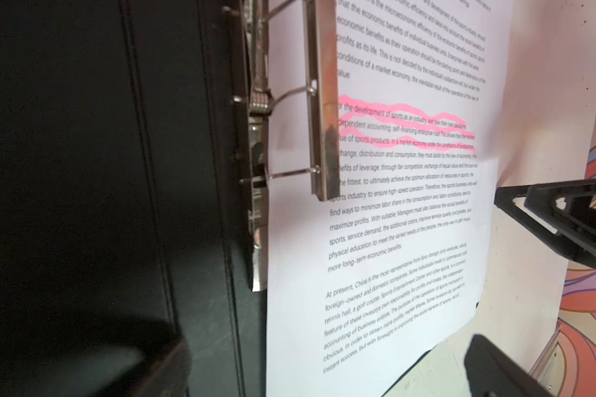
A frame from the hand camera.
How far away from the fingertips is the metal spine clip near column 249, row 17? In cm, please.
The gap is 11.1 centimeters.
